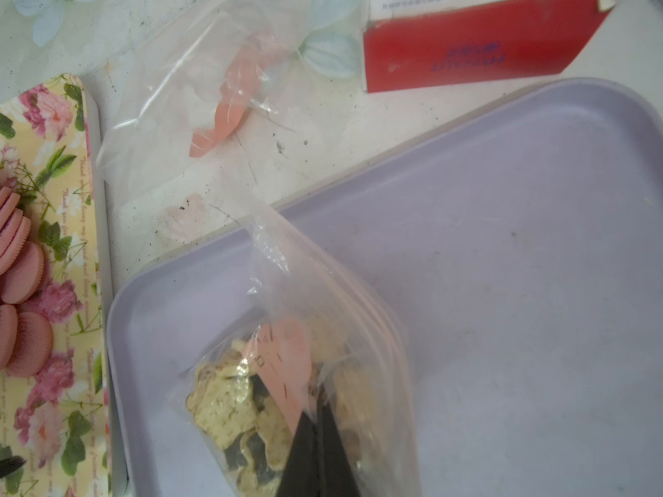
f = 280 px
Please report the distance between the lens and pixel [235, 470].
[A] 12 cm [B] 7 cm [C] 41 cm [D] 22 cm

[A]

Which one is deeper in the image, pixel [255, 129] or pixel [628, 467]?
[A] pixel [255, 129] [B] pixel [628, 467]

[A]

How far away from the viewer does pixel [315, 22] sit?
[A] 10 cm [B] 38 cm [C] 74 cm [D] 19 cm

[D]

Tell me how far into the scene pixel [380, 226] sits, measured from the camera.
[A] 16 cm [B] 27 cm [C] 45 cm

[A]

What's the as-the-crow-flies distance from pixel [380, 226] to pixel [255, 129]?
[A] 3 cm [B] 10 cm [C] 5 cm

[B]

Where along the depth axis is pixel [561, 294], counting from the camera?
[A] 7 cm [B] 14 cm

[B]

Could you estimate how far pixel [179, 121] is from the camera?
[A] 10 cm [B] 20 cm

[B]

